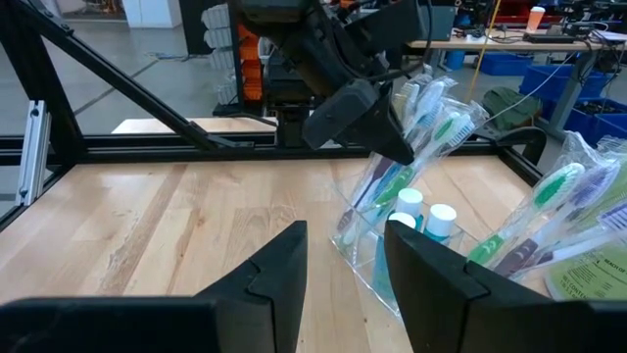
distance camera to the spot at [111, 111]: 271.6 centimeters
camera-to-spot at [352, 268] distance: 34.3 centimeters
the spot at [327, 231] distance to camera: 39.1 centimeters
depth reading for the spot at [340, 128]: 21.9 centimeters
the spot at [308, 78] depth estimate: 27.3 centimeters
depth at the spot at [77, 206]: 42.4 centimeters
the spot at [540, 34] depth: 208.1 centimeters
